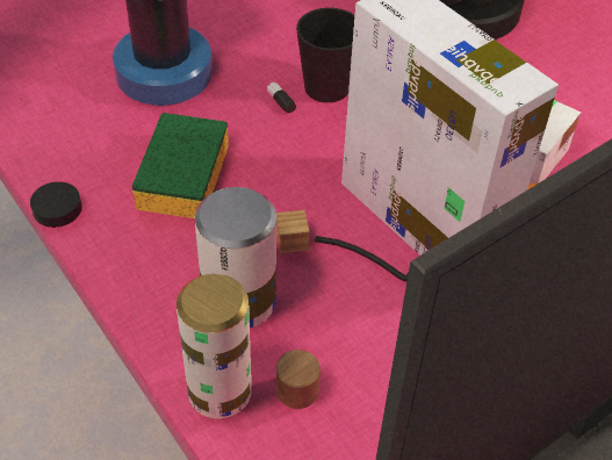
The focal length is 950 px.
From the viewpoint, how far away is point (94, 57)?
1.075 meters

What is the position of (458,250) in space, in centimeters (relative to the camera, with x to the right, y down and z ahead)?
(5.8, 0.8, 36.3)

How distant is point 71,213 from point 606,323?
0.535m

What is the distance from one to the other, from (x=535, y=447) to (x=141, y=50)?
585 millimetres

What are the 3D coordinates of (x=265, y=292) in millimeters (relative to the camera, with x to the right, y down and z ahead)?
(-35, 53, 810)

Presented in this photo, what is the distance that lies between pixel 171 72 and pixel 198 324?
407mm

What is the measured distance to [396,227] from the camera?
2.985ft

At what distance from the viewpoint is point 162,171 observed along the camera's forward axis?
0.915m

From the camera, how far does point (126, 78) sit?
3.306ft

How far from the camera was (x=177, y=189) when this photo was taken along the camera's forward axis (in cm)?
90.0

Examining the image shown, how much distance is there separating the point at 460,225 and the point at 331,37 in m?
0.313

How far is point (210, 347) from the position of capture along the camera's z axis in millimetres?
698

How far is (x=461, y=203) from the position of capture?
0.804m

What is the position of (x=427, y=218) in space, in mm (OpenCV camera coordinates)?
(110, -10, 858)

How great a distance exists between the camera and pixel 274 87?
1031mm

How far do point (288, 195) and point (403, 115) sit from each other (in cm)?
17.9

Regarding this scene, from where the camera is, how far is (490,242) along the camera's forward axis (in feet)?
1.232

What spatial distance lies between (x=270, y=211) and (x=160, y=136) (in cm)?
22.6
